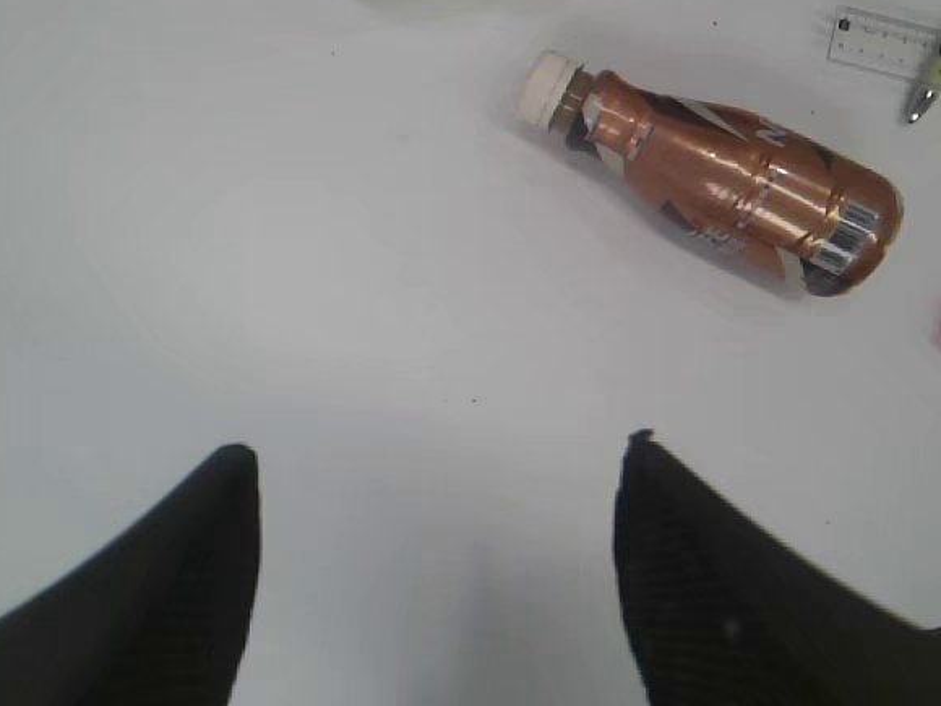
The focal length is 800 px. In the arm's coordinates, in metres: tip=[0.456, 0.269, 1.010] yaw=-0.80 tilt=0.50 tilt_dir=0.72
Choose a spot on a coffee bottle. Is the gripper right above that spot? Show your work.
Coffee bottle: at (730, 189)
Going straight down, the gripper lands at: (412, 431)
Error right in the image ≈ 0.130 m
Error up in the image ≈ 0.102 m
Image right, in the arm's axes = (cos(yaw), sin(yaw)) = (cos(-0.80), sin(-0.80)) = (0.697, -0.717)
Image up, in the arm's axes = (-sin(yaw), cos(yaw)) = (0.717, 0.697)
Move = error right × image right + error up × image up = 0.130 × (0.697, -0.717) + 0.102 × (0.717, 0.697) = (0.164, -0.022) m
New position = tip + move = (0.456, 0.269) + (0.164, -0.022) = (0.620, 0.247) m
Length of the move = √(0.164² + (-0.022)²) = 0.165 m
Lined up (within 0.02 m)? 0.165 ≥ 0.02, so no
